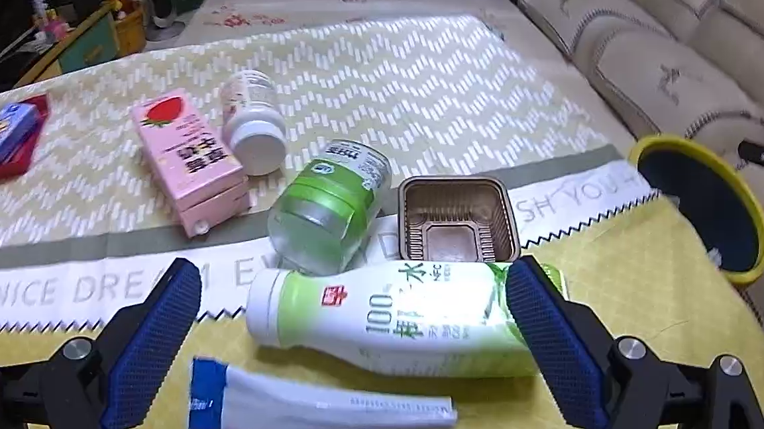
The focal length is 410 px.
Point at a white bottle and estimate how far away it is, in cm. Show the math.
Pixel: (252, 123)
Opposite edges: (223, 124), (284, 121)
Apparent size = sqrt((284 - 223)^2 + (124 - 121)^2) = 61 px
Actual size ≈ 4.2 cm
Depth = focal length * actual size / apparent size = 410 * 4.2 / 61 = 28.2 cm
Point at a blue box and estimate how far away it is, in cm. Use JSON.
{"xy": [4, 132], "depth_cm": 27.9}
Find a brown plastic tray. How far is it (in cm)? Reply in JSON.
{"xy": [457, 218], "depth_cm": 25.8}
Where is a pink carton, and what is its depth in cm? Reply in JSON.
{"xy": [189, 155], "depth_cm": 24.6}
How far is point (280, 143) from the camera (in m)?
0.271
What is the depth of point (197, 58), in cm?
38.0
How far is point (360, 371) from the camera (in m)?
0.184
